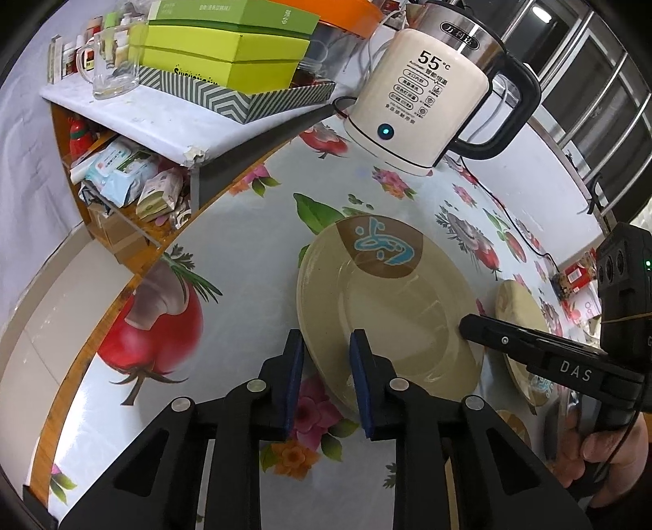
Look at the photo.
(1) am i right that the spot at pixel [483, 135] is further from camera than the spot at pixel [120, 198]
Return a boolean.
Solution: True
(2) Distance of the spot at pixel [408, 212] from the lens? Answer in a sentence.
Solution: The camera is separated from the spot at pixel [408, 212] by 242 mm.
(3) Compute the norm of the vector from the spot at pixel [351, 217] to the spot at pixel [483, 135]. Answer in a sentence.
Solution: Going straight from the spot at pixel [351, 217] to the spot at pixel [483, 135] covers 546 mm.
